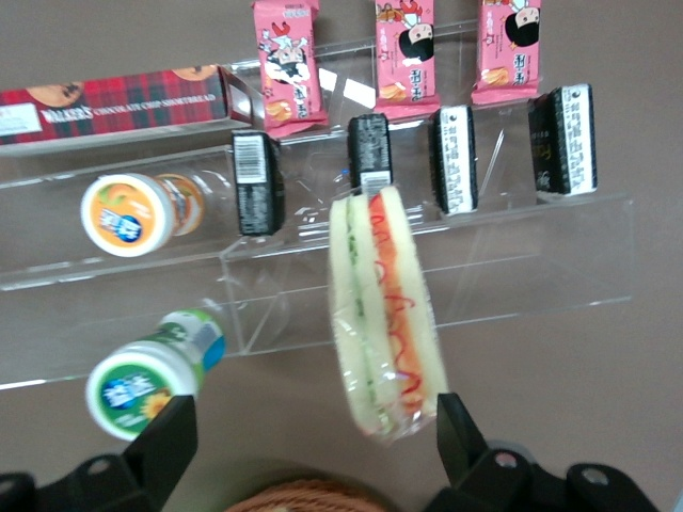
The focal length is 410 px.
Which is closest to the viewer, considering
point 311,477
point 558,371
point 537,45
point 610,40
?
point 537,45

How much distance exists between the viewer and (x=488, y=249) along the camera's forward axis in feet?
1.448

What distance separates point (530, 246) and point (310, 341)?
0.881ft

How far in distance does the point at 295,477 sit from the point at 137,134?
418 mm

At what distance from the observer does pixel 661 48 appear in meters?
0.402

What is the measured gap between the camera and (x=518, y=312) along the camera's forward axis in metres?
0.453

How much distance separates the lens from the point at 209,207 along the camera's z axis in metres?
0.400

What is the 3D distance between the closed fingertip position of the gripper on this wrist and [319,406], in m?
0.347

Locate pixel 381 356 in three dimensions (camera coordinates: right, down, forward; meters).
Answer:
(0.018, 0.052, 0.215)

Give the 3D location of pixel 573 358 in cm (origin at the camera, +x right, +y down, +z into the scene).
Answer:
(25.9, 11.7, 46.4)

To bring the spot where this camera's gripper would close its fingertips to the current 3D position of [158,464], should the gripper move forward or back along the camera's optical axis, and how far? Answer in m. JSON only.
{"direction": "back", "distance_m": 0.044}

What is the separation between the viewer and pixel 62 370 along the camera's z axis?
316 mm

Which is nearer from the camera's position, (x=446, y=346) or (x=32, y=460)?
(x=446, y=346)

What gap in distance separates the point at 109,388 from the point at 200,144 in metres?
0.256

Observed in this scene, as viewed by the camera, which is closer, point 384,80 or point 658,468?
point 384,80

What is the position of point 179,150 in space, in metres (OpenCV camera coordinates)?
(-0.164, -0.104, 0.404)

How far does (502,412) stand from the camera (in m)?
0.478

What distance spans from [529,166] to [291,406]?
37.3 centimetres

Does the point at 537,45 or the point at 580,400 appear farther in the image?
the point at 580,400

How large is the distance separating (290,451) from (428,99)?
0.418 metres

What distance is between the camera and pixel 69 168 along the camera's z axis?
40.8 centimetres

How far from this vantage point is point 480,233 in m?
0.439

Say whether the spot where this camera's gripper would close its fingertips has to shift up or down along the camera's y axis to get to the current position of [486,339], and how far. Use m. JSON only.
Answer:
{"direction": "down", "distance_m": 0.040}

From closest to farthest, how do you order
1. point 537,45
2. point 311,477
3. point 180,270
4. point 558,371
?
point 180,270
point 537,45
point 558,371
point 311,477

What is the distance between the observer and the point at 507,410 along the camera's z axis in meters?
0.477

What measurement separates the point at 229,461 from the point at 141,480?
0.444 metres

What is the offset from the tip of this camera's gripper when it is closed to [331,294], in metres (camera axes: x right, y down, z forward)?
(0.001, -0.030, 0.091)
